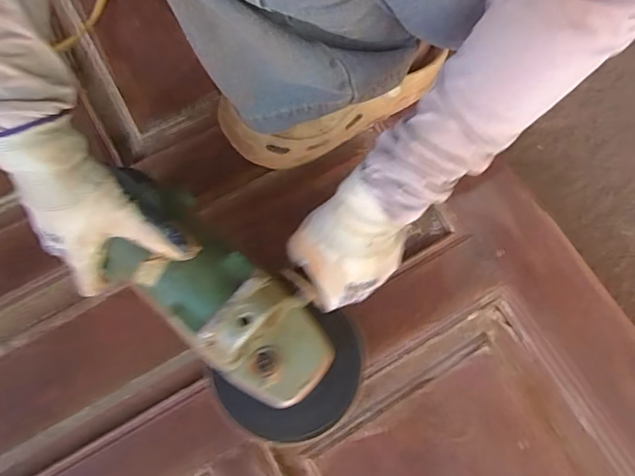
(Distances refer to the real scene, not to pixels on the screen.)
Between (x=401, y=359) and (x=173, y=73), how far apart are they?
0.42 m

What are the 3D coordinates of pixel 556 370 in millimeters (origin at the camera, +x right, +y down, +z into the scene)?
(244, 136, 487)

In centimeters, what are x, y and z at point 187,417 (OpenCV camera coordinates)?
(-12.6, 17.4, 46.2)

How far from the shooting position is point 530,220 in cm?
51.9

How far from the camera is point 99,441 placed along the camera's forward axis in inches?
18.16

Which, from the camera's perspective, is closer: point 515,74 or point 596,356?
point 515,74

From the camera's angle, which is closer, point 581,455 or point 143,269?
point 143,269

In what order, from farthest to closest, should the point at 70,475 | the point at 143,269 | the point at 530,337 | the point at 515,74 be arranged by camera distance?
the point at 530,337, the point at 70,475, the point at 143,269, the point at 515,74

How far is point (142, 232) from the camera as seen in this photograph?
14.59 inches

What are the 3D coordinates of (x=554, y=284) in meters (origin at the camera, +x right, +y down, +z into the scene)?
(0.250, 0.049, 0.503)

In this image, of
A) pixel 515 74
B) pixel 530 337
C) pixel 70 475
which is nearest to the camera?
pixel 515 74

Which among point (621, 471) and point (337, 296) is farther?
point (621, 471)

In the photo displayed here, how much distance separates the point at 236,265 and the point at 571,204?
481 millimetres

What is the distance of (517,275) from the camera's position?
1.664ft

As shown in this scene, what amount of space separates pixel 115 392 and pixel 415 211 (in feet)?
1.15

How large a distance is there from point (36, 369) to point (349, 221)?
354 millimetres

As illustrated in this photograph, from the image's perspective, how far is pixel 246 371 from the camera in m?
0.38

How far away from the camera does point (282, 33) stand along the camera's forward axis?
351 millimetres

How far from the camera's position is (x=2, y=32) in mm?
302

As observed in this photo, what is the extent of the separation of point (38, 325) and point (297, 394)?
0.29 metres

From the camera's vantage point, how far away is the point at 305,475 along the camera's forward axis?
0.46 meters

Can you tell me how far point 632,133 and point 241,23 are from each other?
0.59 meters

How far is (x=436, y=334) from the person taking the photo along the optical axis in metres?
0.50
